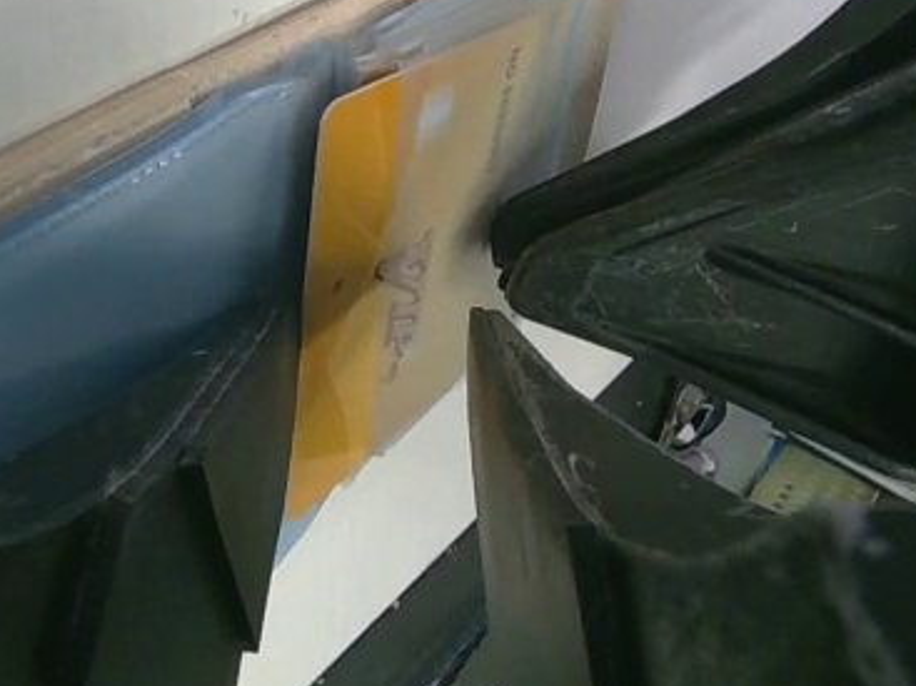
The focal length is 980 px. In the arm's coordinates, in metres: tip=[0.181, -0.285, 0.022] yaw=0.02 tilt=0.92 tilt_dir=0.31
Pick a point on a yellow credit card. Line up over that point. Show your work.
Yellow credit card: at (423, 145)
Spot straight below the gripper: (324, 289)
Error right in the picture ~ 0.023 m
Error up in the picture ~ 0.016 m
Picture right, in the arm's axes = (cos(yaw), sin(yaw)) = (cos(0.02), sin(0.02)) = (1.000, 0.020)
Picture up, in the arm's axes = (-sin(yaw), cos(yaw)) = (-0.020, 1.000)
Move = error right * picture right + error up * picture up = 0.023 * (1.000, 0.020) + 0.016 * (-0.020, 1.000) = (0.023, 0.016) m
Target = tip + move = (0.181, -0.285) + (0.023, 0.016) = (0.204, -0.269) m
Distance to move = sqrt(0.023**2 + 0.016**2) = 0.028 m
Lined up already (within 0.02 m)? 0.028 >= 0.02, so no
